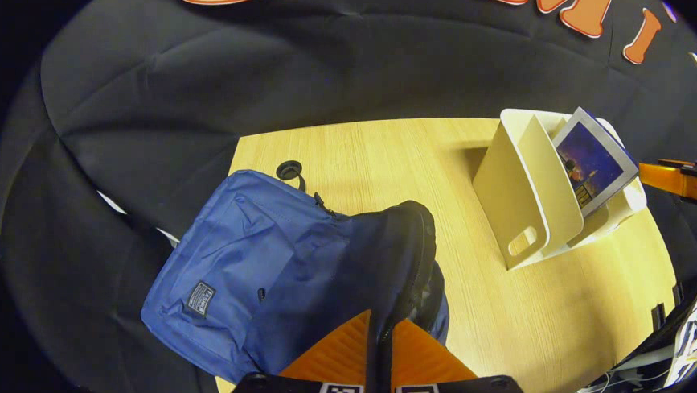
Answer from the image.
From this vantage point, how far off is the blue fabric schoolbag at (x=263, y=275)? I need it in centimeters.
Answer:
30.0 centimeters.
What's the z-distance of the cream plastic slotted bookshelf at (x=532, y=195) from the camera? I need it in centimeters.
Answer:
29.3 centimeters.
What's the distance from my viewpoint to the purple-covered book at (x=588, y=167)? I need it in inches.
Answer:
11.5 inches.
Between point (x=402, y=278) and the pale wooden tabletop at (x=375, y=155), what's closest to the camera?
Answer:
Point (x=402, y=278).
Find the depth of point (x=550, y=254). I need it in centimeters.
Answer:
35.8 centimeters.
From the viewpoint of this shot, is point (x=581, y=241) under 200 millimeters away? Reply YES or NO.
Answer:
NO.
